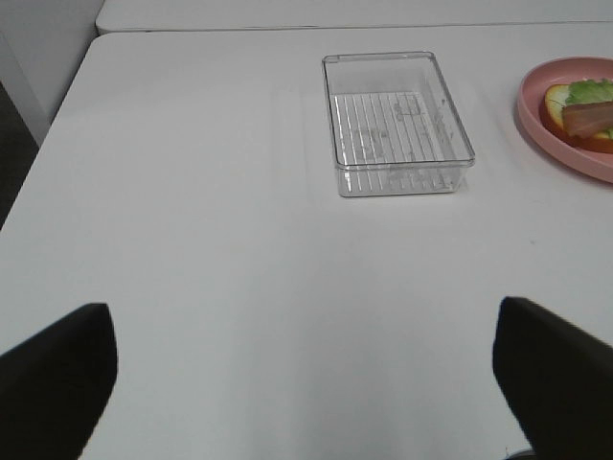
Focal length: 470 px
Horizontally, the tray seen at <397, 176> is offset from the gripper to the right.
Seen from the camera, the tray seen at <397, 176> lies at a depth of 46.5 centimetres.
